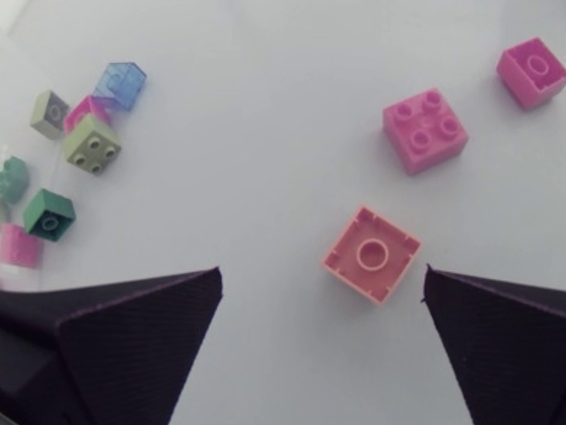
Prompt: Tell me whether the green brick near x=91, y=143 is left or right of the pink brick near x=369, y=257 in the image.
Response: left

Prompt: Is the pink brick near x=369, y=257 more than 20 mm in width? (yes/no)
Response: Yes

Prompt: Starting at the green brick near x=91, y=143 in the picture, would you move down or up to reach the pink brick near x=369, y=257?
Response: down

